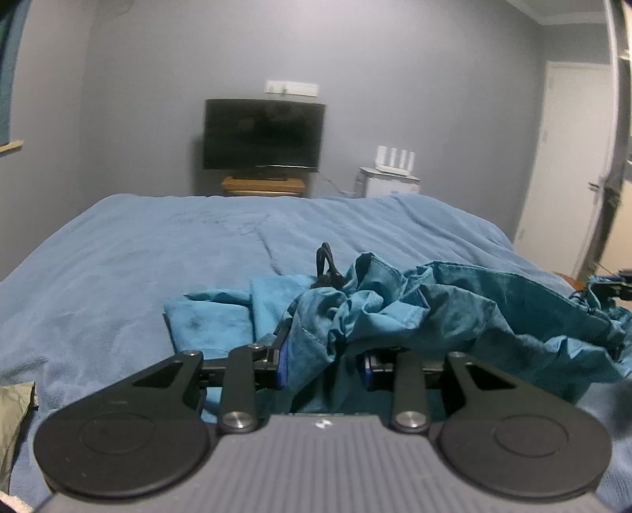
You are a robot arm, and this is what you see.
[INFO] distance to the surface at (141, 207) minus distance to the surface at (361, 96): -2.9 ft.
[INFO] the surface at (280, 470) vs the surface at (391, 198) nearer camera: The surface at (280, 470).
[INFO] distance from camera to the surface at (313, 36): 5.2 ft.
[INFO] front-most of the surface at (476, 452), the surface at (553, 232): The surface at (476, 452).
